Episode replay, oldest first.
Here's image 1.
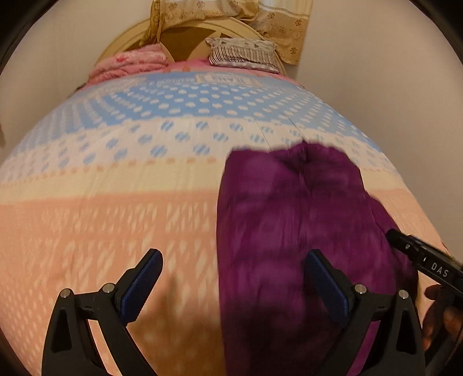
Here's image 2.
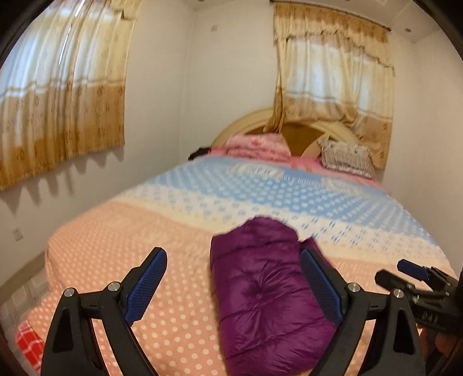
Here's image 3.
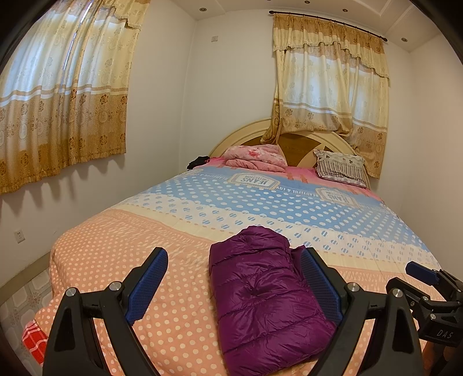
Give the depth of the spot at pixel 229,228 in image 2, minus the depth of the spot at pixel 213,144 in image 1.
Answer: 21.9 cm
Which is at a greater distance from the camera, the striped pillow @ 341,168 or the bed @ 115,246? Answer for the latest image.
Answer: The striped pillow
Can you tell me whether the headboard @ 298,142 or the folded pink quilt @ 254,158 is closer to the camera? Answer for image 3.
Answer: The folded pink quilt
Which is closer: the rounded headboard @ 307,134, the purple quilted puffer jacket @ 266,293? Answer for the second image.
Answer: The purple quilted puffer jacket
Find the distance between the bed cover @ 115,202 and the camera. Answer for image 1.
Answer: 20.0 cm
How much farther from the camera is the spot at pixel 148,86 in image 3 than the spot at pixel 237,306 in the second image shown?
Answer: 122.2 cm
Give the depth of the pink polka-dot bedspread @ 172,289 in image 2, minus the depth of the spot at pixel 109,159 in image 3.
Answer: -100.3 cm
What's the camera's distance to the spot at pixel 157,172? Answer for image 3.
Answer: 198.1 cm
